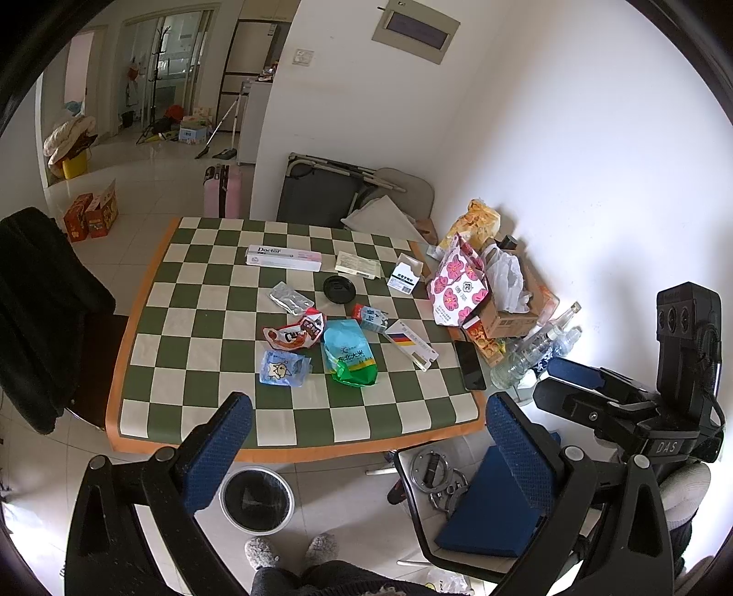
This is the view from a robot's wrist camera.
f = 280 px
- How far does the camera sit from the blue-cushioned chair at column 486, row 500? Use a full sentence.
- From the viewpoint of this photo, the blue-cushioned chair at column 486, row 500 is 67.0 centimetres away.
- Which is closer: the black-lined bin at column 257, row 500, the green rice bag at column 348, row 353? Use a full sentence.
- Of the black-lined bin at column 257, row 500 and the green rice bag at column 348, row 353, nearest the camera position is the green rice bag.
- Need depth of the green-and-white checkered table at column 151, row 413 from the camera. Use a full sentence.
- The green-and-white checkered table at column 151, row 413 appears at a camera distance of 39.2 centimetres.
